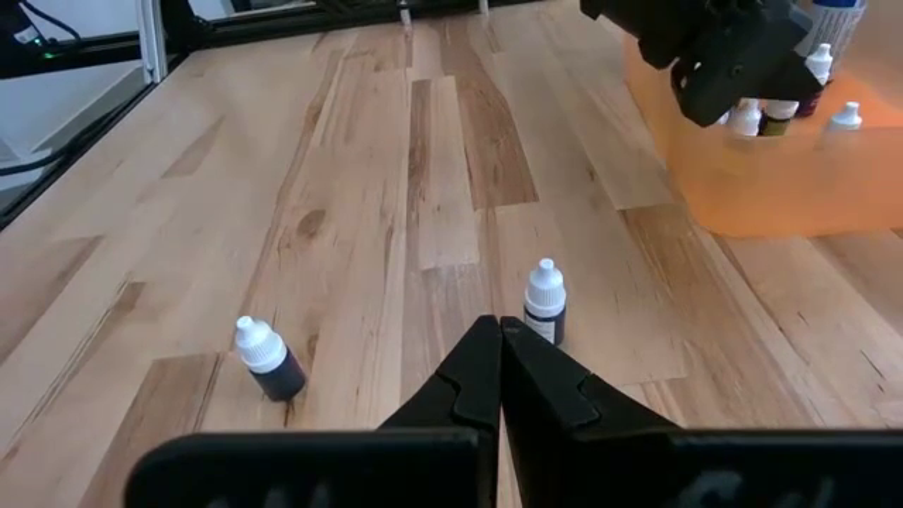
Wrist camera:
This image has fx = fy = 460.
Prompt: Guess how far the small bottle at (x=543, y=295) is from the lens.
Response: Approximately 19.4cm.

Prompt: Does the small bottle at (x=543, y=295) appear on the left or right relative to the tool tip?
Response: Right.

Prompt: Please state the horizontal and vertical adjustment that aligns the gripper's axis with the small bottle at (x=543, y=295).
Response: Right by 2.7cm / down by 2.8cm.

